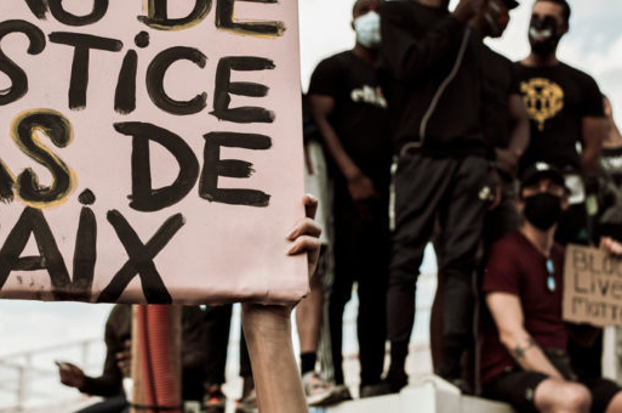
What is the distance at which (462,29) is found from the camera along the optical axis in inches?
296

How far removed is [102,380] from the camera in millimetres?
7967

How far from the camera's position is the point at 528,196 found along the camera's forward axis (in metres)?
7.79

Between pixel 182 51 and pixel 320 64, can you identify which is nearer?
pixel 182 51

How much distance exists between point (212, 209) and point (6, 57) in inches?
20.7

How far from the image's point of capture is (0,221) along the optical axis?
9.66ft

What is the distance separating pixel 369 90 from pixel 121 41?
4.82 metres

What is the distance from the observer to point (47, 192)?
301 cm

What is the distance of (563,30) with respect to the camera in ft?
28.2

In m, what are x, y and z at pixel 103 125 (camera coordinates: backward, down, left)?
(-3.08, -0.16, 0.42)

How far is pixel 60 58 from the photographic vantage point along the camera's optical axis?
311 centimetres

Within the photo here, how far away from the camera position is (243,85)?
3146 millimetres

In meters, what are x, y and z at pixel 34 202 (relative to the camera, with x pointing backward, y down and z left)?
(-2.99, -0.01, 0.54)

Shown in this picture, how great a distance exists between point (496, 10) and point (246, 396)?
2385mm

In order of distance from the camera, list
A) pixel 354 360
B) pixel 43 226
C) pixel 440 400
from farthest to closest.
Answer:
pixel 354 360
pixel 440 400
pixel 43 226

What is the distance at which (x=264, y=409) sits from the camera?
2853 millimetres

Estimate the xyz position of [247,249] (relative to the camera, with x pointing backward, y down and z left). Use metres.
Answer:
(-3.00, 0.08, 0.12)

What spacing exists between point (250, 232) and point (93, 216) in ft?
1.02

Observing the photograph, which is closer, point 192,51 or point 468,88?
point 192,51

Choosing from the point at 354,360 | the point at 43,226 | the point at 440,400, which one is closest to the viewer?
the point at 43,226

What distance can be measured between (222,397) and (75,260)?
544 centimetres

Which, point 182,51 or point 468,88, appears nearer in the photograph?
point 182,51

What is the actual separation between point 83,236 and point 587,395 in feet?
15.6
